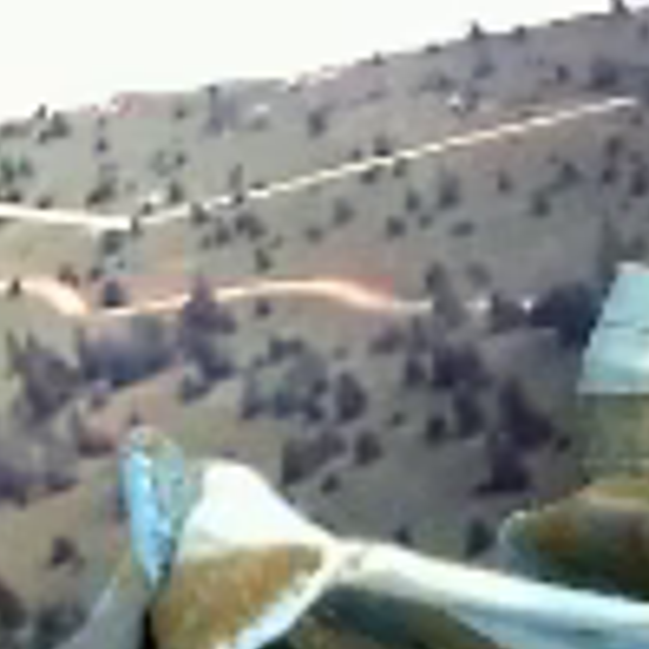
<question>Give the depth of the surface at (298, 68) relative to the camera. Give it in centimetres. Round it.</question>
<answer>50</answer>
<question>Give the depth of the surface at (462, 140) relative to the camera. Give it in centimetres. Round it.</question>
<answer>52</answer>
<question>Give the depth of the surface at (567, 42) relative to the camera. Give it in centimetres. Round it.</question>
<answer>53</answer>
